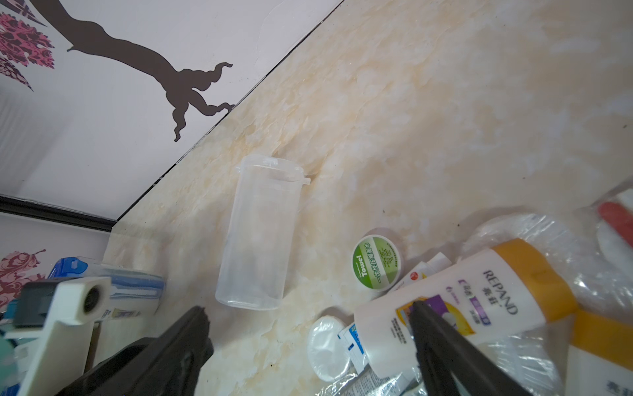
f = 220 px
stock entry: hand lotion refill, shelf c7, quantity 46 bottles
> Check whether the yellow cap @ (535, 277) lies at a greater depth than the surface at (84, 202). Answer in JSON.
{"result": false}
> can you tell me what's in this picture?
a marbled beige surface holds a clear plastic container, a small round item with a green label, a white repand bottle with a yellow-orange end and some clear plastic wrapping, next to a white wall with a tree branch design.
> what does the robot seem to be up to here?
it seems to be reaching toward some items on a table, maybe to pick up or sort them.
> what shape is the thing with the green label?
round, like a disc
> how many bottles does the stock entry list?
46 bottles
